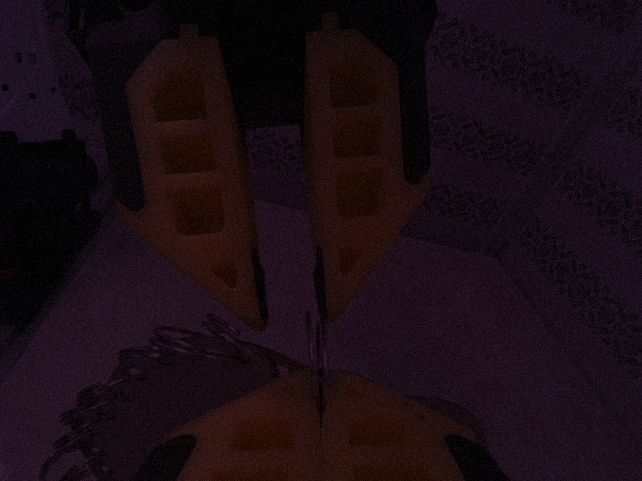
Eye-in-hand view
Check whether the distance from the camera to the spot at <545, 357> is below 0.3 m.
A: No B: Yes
A
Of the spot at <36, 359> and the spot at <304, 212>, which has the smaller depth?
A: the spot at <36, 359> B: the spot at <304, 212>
A
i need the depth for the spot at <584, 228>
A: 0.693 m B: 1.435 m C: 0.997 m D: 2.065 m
A
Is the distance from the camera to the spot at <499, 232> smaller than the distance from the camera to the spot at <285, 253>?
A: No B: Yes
A
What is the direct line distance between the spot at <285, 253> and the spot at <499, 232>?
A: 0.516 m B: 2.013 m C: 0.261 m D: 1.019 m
A
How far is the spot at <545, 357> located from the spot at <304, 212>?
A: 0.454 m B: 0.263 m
A
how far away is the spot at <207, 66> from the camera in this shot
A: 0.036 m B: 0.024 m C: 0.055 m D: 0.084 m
D
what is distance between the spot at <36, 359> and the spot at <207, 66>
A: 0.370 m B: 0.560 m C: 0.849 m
A
